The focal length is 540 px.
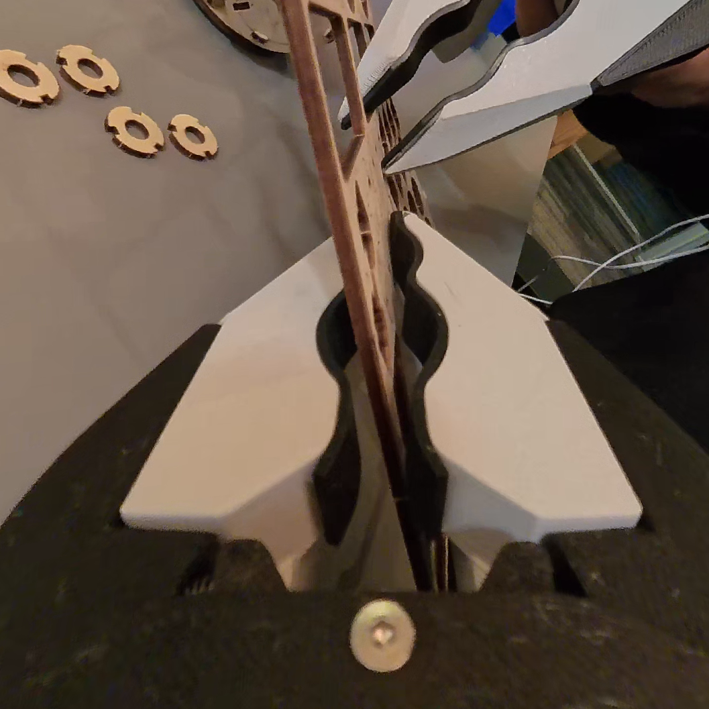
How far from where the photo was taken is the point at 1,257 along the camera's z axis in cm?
12.9

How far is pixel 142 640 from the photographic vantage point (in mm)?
56

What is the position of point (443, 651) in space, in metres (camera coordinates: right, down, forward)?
(0.009, 0.026, 0.054)

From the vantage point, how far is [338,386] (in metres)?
0.084

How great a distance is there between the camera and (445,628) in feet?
0.181

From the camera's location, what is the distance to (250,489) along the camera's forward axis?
0.235 ft

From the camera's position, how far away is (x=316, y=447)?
0.248 ft

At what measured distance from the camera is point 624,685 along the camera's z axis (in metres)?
0.051

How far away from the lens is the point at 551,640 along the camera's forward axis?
0.176 feet

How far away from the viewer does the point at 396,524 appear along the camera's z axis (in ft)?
0.601
